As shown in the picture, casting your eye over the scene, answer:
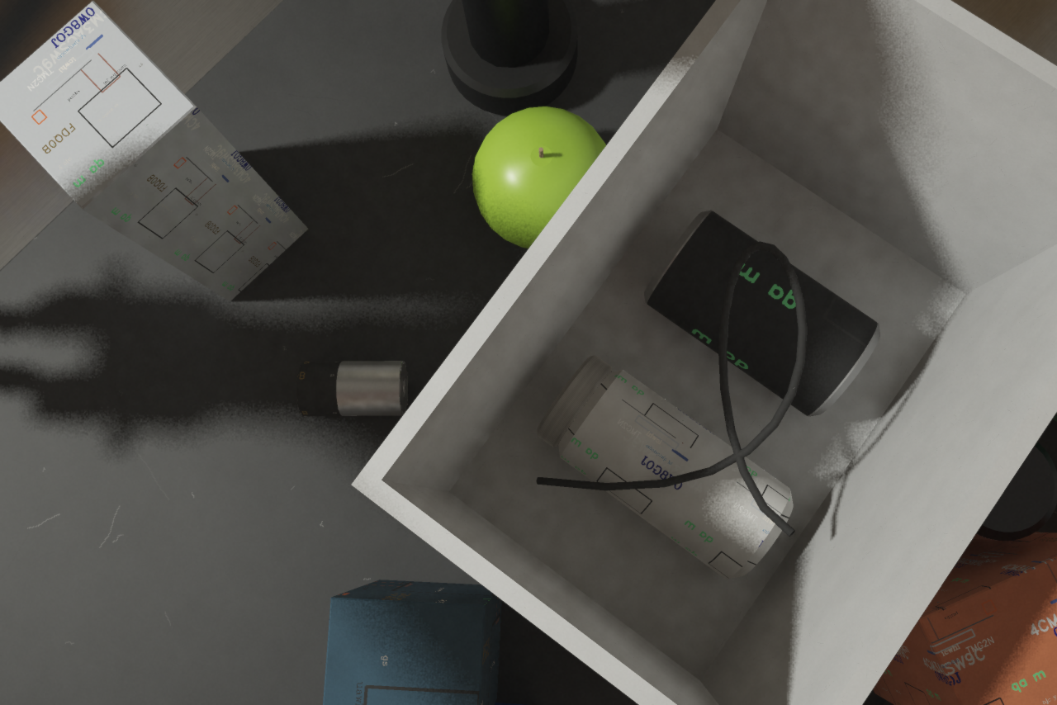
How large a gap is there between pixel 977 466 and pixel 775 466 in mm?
206

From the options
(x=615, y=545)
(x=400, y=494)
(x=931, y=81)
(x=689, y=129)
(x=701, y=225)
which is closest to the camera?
(x=400, y=494)

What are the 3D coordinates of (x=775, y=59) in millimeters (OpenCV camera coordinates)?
(128, -152, 503)

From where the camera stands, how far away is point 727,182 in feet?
2.009

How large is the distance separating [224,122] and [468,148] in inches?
6.37

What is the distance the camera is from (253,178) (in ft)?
1.705

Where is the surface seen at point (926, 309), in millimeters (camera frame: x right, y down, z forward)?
(243, -26, 594)

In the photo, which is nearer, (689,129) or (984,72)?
(984,72)

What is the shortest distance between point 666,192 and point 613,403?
14.8 centimetres

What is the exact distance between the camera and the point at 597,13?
0.637 metres

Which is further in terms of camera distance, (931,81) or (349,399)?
(349,399)

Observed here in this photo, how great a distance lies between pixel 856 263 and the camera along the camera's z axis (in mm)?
601

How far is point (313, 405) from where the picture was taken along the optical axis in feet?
1.884

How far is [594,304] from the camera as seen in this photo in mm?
603

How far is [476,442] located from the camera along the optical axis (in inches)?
21.84

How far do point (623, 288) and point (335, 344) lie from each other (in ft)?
0.600

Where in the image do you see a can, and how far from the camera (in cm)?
[761, 314], 53.2 cm

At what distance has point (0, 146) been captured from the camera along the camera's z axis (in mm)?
1540
